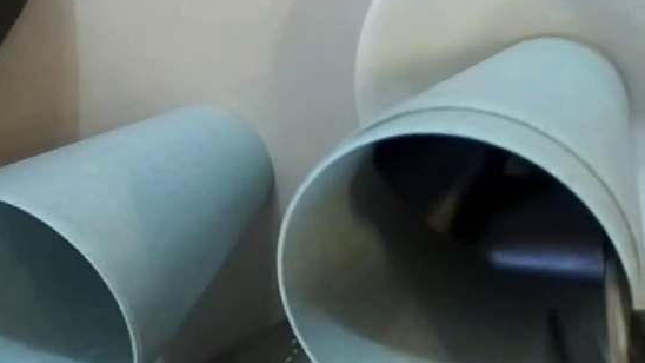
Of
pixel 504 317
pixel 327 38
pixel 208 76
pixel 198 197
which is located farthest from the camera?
pixel 208 76

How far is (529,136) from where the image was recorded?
0.184 metres

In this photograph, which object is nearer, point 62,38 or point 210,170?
point 210,170

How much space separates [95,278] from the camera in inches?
13.98

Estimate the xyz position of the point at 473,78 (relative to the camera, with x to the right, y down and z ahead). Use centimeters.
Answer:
(4.1, -2.8, 23.3)

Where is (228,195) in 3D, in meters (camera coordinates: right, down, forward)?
(-0.035, 0.006, 0.343)

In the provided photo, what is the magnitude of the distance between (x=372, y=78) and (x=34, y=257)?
142 millimetres

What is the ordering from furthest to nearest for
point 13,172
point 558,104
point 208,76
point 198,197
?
point 208,76
point 198,197
point 13,172
point 558,104

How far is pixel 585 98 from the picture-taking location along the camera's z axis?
22.9cm

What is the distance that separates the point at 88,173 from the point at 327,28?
0.112m

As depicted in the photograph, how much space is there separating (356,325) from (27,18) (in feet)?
0.802

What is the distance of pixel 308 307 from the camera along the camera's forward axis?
0.226 meters

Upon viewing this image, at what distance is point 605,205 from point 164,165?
0.597ft

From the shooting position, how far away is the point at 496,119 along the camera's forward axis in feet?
0.617

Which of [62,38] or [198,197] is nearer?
[198,197]

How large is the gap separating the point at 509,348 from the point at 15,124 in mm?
283

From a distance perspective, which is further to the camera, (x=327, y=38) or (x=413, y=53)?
(x=327, y=38)

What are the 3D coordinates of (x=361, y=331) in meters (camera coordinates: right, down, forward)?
(0.011, 0.041, 0.237)

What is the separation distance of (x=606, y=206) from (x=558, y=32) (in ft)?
0.441

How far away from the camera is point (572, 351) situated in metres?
0.141

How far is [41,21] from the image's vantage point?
0.407 meters

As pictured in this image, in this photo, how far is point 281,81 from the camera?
1.207 feet

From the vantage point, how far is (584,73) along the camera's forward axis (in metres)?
0.256
